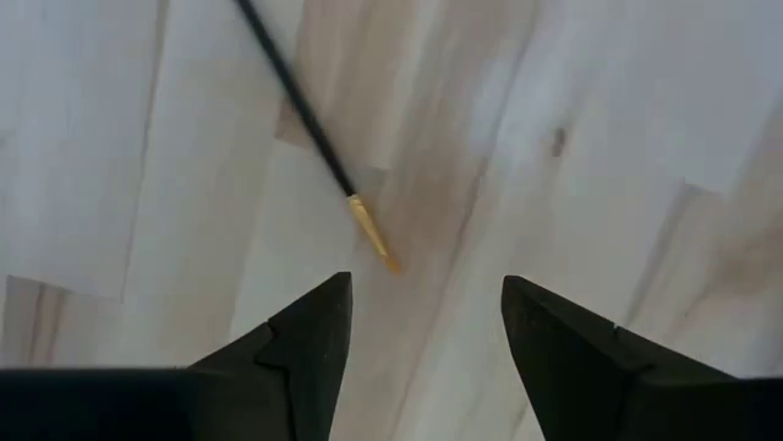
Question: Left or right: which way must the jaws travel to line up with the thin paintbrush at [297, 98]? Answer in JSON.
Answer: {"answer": "left"}

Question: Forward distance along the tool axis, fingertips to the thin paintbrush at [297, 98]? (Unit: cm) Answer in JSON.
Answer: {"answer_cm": 5.1}

